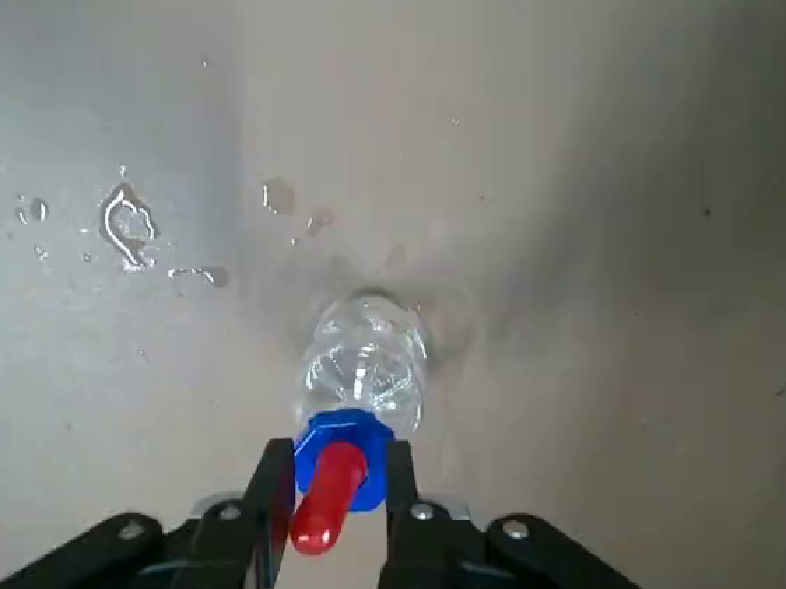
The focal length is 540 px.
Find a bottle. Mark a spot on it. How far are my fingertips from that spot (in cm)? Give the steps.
Where the fingertips would meet: at (341, 466), depth ≈ 15.6 cm
Bottle: at (361, 389), depth ≈ 20.0 cm
Ahead = object depth − fingertip depth = 20.0 − 15.6 = 4.4 cm
Right of the fingertips ≈ 0.5 cm
Down from the fingertips ≈ -1.3 cm
Distance = √(ahead² + right² + down²) = √(4.4² + 0.5² + (-1.3)²) = 4.6 cm
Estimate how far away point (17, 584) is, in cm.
8.8
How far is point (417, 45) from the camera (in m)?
0.238
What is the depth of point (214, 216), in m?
0.268
